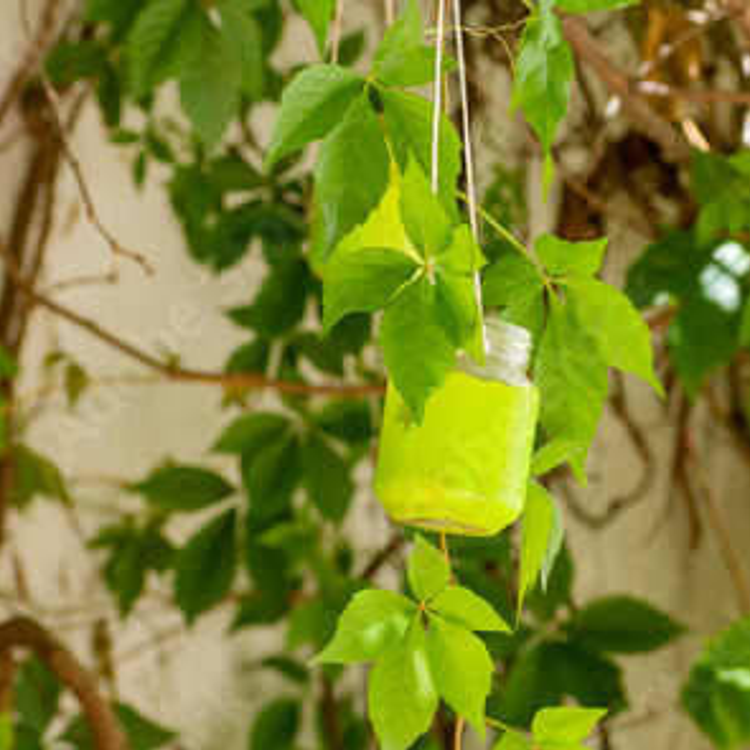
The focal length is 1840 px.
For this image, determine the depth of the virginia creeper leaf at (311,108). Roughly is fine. 30 in, roughly.
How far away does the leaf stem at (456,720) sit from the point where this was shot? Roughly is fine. 34 in or so.
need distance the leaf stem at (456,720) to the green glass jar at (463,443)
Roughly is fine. Roughly 7 in in a straight line.
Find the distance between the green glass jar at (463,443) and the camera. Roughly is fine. The camera is 30 in from the green glass jar at (463,443).
